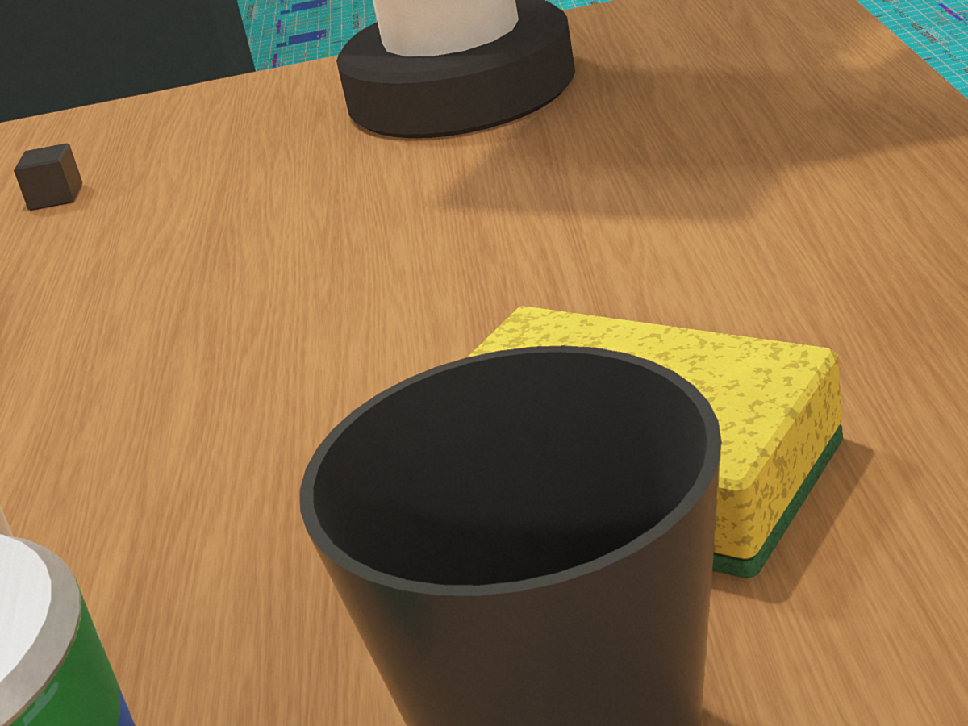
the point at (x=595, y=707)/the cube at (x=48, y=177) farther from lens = cube at (x=48, y=177)
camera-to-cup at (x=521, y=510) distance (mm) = 365
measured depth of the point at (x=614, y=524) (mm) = 360
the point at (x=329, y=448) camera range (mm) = 329
